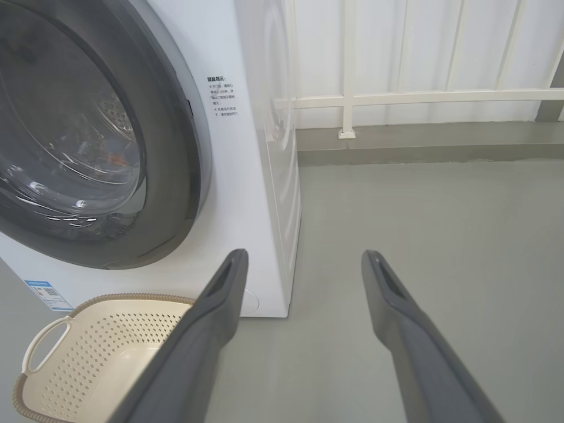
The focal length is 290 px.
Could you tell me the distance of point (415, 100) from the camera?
3.929ft

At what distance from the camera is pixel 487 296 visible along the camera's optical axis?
62.8 centimetres

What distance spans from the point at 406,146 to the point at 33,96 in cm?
113.9

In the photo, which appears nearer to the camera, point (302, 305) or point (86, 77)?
point (86, 77)

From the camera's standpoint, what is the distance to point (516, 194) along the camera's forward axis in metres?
0.94

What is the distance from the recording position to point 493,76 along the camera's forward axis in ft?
3.79

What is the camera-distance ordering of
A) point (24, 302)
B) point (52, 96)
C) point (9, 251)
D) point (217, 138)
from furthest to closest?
point (24, 302)
point (9, 251)
point (52, 96)
point (217, 138)

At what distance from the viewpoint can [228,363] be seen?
572mm

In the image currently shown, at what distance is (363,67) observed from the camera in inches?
48.16

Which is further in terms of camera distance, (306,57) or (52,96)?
(306,57)

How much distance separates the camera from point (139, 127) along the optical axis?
0.37 meters

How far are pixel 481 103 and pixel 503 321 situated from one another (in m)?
1.11

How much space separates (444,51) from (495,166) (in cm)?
50.1

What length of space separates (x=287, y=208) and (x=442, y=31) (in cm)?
102.6

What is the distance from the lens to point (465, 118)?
1332 millimetres

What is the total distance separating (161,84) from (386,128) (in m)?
1.24

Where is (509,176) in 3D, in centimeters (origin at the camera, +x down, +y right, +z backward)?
(-13.3, 85.0, -103.8)

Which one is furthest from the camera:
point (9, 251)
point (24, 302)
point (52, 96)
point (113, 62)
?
point (24, 302)

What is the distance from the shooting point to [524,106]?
126.9 cm

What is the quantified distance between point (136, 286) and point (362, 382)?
0.49 meters

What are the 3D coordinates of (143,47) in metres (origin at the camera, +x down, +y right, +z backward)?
(-0.168, -0.142, -0.312)

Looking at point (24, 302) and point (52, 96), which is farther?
point (24, 302)

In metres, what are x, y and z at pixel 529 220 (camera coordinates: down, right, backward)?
(0.025, 0.754, -0.827)
